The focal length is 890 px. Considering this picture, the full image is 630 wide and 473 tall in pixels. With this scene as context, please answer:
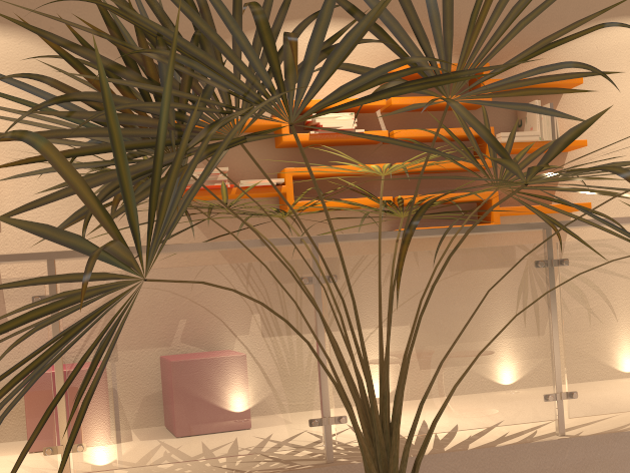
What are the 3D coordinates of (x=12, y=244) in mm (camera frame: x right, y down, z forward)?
(-1565, 40, 4588)

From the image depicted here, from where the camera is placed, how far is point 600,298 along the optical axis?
3.74 m

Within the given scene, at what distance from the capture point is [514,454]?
141 inches

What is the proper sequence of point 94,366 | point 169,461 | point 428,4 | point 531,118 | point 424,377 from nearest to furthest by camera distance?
1. point 94,366
2. point 428,4
3. point 169,461
4. point 424,377
5. point 531,118

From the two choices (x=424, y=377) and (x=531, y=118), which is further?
(x=531, y=118)

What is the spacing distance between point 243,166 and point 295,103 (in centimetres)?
283

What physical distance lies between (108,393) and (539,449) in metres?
1.74

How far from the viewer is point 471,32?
2.34 m

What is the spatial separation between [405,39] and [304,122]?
2.62 metres

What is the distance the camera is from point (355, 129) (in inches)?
188

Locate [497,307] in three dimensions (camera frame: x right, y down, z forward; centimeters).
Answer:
(75, 29, 363)

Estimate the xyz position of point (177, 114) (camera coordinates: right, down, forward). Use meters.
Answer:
(-0.37, -0.32, 2.38)

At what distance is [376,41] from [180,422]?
172cm

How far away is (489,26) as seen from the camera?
93.5 inches

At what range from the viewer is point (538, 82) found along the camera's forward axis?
262 cm

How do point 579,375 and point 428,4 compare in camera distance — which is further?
point 579,375

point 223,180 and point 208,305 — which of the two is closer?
point 208,305

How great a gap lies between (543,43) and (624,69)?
3.22 metres

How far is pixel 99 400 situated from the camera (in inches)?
128

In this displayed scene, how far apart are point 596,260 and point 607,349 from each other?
0.38m

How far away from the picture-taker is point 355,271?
351 cm

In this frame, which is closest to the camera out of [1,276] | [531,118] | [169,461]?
[169,461]

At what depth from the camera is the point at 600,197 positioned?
211 inches
